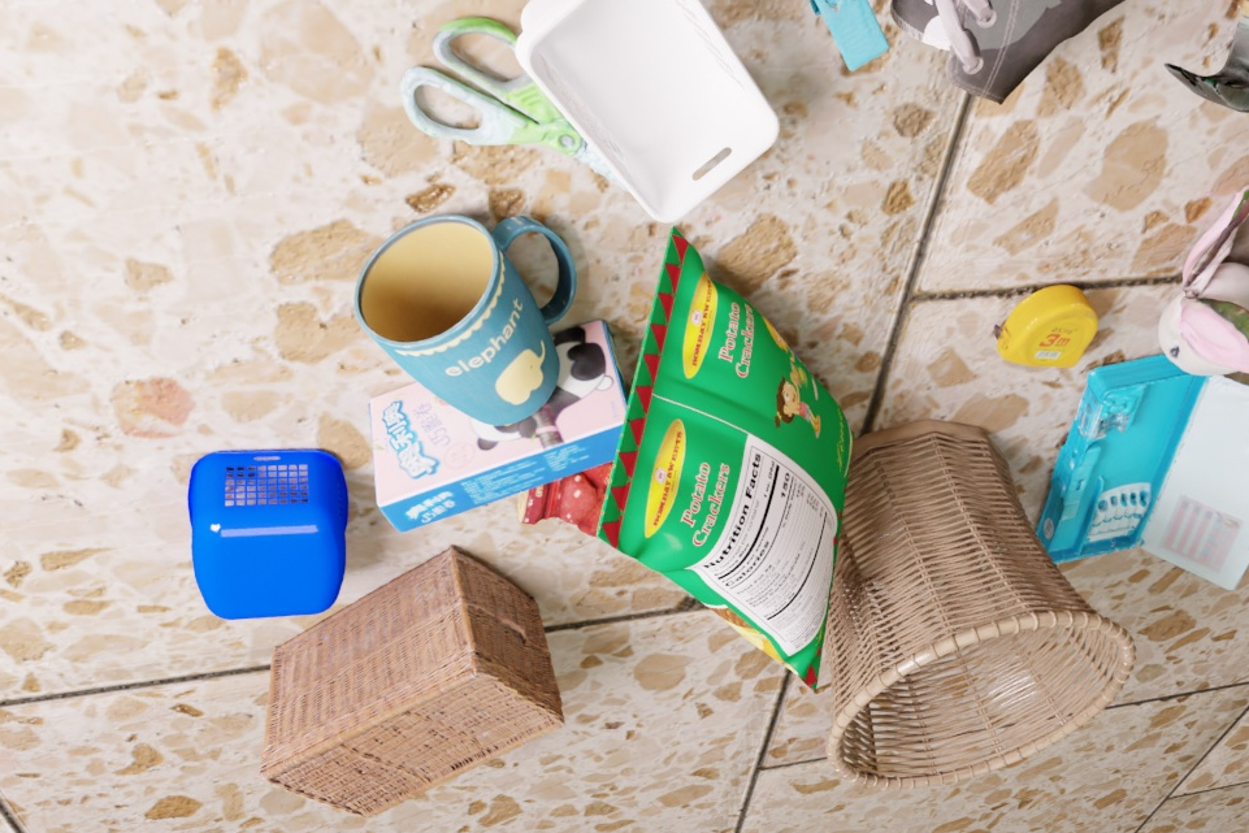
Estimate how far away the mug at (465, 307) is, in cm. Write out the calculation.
Opposite edges: (353, 300), (573, 300)
Physical span ≈ 12.2 cm
Apparent span = 573 − 353 = 220 px
Focal length ≈ 1190 px
Depth = focal length × physical span ÷ apparent span = 1190 × 12.2 ÷ 220 = 66.0 cm
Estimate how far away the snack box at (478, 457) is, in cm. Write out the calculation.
Opposite edges: (374, 469), (624, 383)
Physical span ≈ 15.7 cm
Apparent span = √((624 − 374)² + (469 − 383)²) = 264 px
Depth = focal length × physical span ÷ apparent span = 1190 × 15.7 ÷ 264 = 70.8 cm
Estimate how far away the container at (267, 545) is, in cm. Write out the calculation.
Opposite edges: (267, 450), (267, 617)
Physical span ≈ 10.6 cm
Apparent span = 617 − 450 = 167 px
Depth = focal length × physical span ÷ apparent span = 1190 × 10.6 ÷ 167 = 75.5 cm
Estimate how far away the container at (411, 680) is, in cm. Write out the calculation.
Opposite edges: (262, 761), (542, 621)
Physical span ≈ 23.0 cm
Apparent span = √((542 − 262)² + (761 − 621)²) = 313 px
Depth = focal length × physical span ÷ apparent span = 1190 × 23.0 ÷ 313 = 87.4 cm
